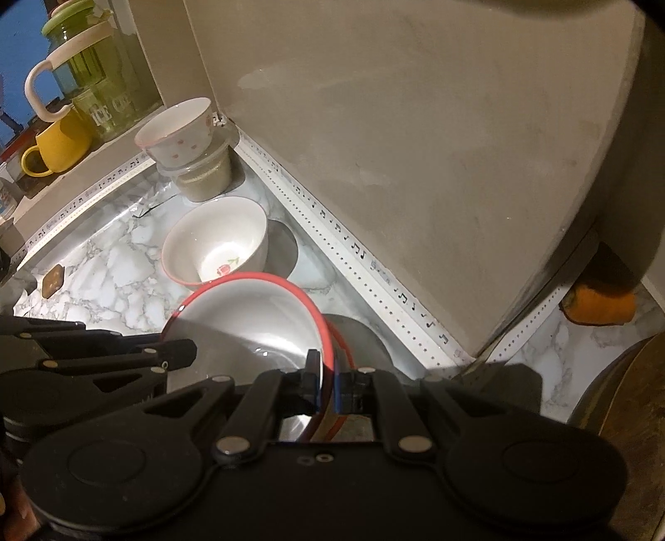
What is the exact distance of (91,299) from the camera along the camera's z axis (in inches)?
13.59

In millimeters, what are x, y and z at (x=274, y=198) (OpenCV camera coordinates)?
(-59, -97, 349)

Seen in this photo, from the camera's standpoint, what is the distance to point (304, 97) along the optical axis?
7.22 inches

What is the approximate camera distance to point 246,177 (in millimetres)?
424

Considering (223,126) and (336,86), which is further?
(223,126)

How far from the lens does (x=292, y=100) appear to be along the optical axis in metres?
0.201

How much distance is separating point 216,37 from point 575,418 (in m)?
0.531

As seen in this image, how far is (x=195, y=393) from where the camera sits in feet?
0.255

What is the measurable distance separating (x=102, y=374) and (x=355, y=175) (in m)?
0.176

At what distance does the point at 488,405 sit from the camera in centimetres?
6.9

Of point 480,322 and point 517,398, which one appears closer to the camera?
point 480,322

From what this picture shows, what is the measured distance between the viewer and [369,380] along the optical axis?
10.0 centimetres

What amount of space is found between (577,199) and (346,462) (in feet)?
0.318

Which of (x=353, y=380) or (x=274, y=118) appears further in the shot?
(x=274, y=118)

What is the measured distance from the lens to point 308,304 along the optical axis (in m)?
0.151

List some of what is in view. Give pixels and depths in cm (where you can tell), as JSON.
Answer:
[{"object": "yellow mug", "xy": [58, 144]}, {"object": "lidded plastic tub", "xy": [204, 177], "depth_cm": 38.1}, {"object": "spotted white bowl", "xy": [179, 129]}, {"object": "green glass jar", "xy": [100, 79]}]

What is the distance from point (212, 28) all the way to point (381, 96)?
28.2 cm

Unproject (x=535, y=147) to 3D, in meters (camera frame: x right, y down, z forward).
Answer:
(0.065, -0.042, 0.074)
